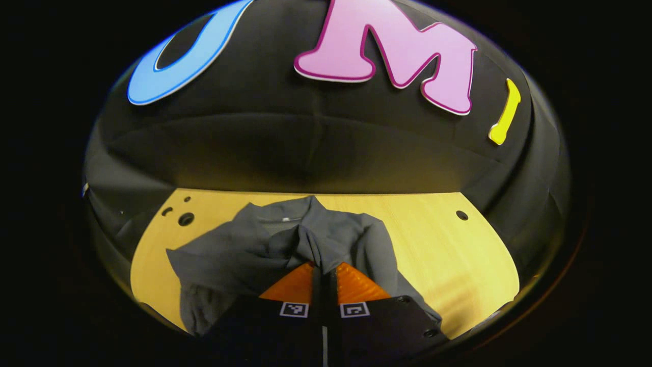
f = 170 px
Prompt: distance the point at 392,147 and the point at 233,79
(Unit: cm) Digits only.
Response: 30.9

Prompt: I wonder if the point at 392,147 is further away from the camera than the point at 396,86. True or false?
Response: True.

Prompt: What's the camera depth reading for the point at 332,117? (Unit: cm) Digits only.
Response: 23.3

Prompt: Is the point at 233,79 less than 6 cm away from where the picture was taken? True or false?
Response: False.

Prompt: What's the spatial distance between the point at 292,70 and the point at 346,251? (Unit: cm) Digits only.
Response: 34.1

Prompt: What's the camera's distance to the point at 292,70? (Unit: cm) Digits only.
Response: 16.5

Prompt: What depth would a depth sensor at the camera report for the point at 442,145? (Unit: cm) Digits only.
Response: 28.1

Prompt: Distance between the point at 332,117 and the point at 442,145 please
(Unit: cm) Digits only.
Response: 25.3

